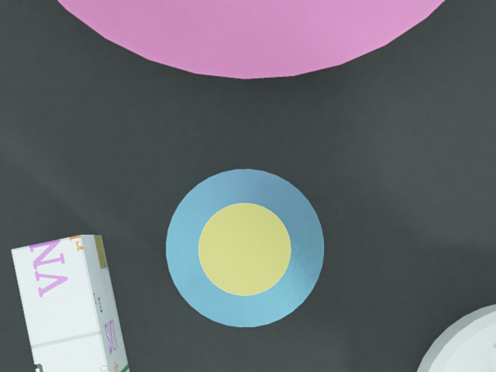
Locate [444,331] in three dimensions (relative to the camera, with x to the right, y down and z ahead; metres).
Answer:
(0.085, 0.063, 0.549)

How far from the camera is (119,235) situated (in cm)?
55.5

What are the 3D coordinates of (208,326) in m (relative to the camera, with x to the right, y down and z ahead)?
(-0.017, 0.061, 0.553)

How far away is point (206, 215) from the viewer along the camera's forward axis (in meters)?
0.434

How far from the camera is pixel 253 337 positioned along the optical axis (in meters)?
0.553

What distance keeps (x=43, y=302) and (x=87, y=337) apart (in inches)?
0.85

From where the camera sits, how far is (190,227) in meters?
0.439

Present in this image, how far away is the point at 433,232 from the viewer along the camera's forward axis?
555 millimetres

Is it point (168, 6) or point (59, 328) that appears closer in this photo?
point (59, 328)

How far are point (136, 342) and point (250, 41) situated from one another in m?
0.140

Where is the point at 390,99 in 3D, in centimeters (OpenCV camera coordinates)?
(6.3, -3.8, 55.7)

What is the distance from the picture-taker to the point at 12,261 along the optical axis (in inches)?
21.83

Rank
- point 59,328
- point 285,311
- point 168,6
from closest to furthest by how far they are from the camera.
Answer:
point 285,311 → point 59,328 → point 168,6

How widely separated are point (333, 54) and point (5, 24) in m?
0.146

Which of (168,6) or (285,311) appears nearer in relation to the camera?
(285,311)

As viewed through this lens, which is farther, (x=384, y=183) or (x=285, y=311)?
(x=384, y=183)

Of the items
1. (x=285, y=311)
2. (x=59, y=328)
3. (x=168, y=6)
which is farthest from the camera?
(x=168, y=6)

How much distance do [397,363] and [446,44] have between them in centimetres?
14.2

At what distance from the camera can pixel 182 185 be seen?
1.823 feet

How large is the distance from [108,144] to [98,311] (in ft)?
0.310

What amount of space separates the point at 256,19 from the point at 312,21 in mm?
24

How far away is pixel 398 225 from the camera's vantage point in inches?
21.85

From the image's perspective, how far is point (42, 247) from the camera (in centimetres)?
48.5
